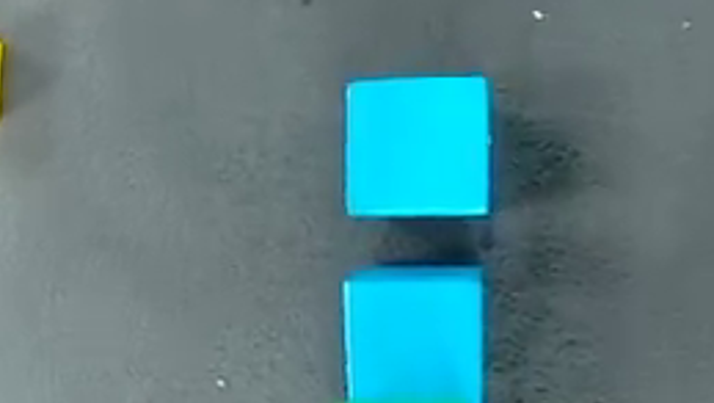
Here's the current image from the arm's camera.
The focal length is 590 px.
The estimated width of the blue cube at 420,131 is 3.0 cm.
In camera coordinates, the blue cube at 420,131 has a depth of 12.2 cm.
